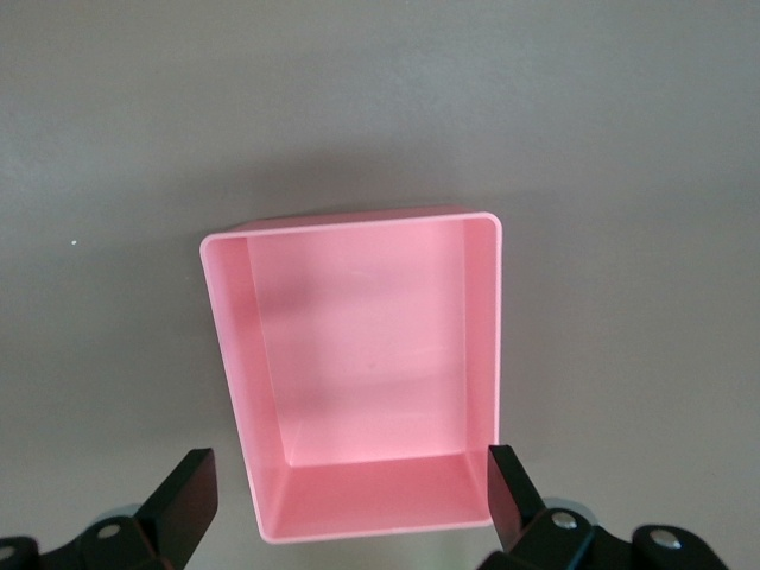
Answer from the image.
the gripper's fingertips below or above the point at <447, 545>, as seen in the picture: above
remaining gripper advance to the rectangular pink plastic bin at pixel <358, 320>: 333 millimetres
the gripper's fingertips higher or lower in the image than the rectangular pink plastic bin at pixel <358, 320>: lower
